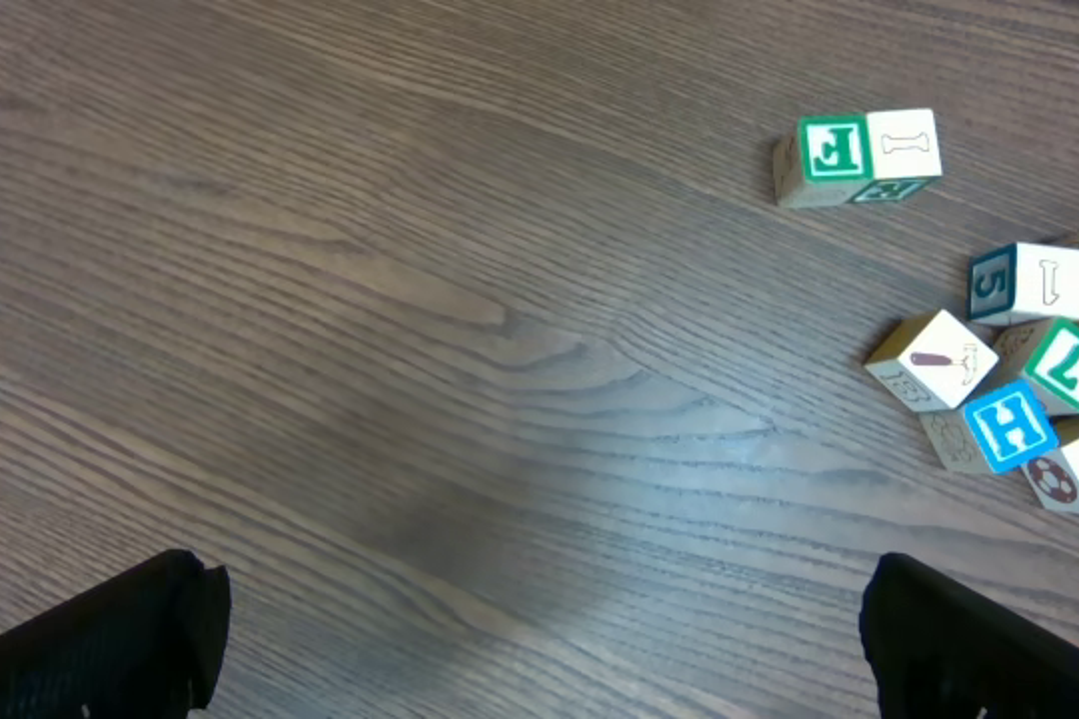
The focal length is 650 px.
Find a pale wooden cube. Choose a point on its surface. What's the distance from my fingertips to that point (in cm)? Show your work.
Where the fingertips would meet: at (513, 591), depth ≈ 9.5 cm
Pale wooden cube: at (932, 360), depth ≈ 26.5 cm
Ahead = object depth - fingertip depth = 26.5 - 9.5 = 17.0 cm
Right of the fingertips ≈ 17.1 cm
Down from the fingertips ≈ -3.5 cm
Total distance = sqrt(ahead^2 + right^2 + down^2) = sqrt(17.0^2 + 17.1^2 + (-3.5)^2) = 24.4 cm
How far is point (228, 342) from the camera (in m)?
0.30
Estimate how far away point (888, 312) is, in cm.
29.8
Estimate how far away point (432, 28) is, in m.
0.32
